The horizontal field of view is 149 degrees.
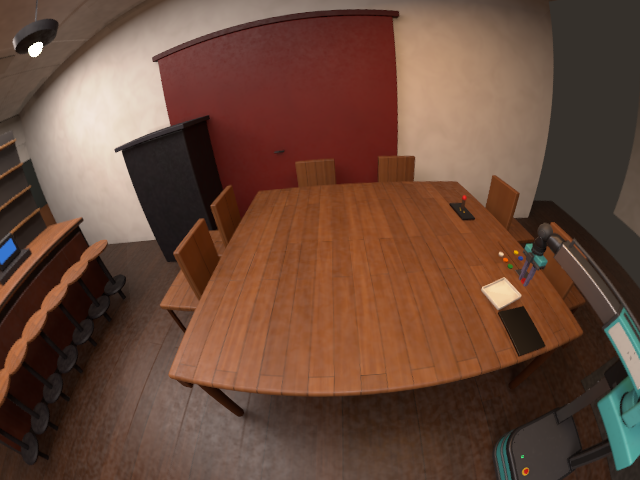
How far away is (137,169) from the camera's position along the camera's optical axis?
2062 mm

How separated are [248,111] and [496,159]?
9.904 ft

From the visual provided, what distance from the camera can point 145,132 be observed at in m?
2.376

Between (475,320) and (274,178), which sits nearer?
(475,320)

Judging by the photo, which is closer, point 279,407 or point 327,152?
point 279,407

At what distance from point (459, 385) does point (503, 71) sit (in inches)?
127.19

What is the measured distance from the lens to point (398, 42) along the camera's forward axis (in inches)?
72.18

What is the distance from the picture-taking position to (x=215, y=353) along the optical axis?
95.1cm

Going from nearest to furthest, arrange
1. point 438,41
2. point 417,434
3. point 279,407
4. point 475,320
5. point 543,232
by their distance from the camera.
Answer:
point 543,232 → point 475,320 → point 417,434 → point 279,407 → point 438,41

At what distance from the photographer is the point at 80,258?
1.735 meters

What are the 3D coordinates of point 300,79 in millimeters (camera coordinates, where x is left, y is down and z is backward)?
(192, -1579, -2061)

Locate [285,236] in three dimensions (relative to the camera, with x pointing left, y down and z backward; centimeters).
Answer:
(23.7, -2.4, -167.9)

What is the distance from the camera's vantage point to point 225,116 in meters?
2.270

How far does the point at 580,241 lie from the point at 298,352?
14.065 feet

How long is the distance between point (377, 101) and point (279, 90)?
99.0cm

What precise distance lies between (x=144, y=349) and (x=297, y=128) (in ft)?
8.710

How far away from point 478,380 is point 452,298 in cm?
87.1

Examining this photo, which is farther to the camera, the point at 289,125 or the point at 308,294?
the point at 289,125

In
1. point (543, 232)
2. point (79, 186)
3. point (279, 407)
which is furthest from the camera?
point (79, 186)

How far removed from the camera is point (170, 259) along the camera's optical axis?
2.765 meters

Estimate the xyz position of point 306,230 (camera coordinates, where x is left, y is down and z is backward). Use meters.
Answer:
(0.094, -0.066, -1.717)

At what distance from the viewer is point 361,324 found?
1036 mm

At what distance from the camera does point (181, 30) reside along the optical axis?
1697 mm
